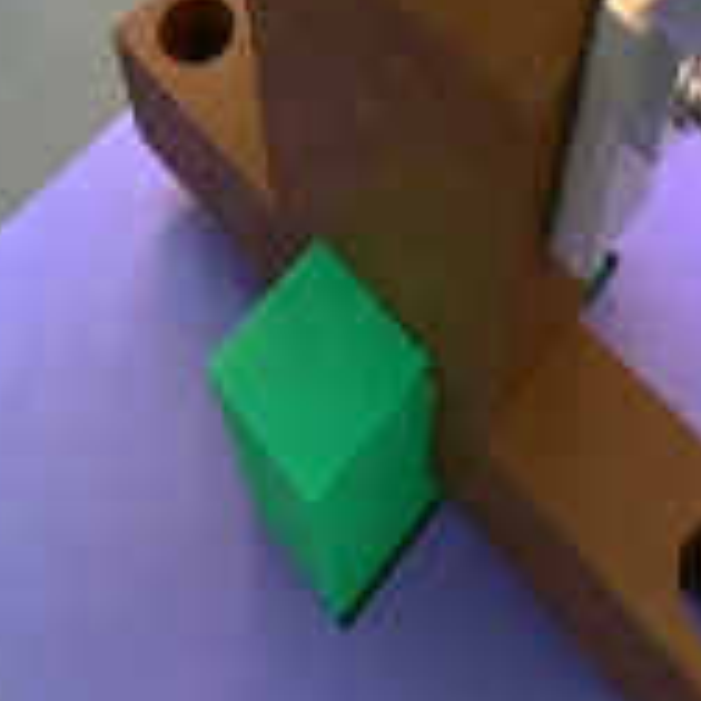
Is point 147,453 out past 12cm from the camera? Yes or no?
Yes.
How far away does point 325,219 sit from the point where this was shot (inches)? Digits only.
7.1
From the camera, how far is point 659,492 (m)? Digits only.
0.171
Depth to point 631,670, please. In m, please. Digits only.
0.177
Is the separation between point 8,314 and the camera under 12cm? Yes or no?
No.
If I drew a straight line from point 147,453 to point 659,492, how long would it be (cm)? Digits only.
12.2
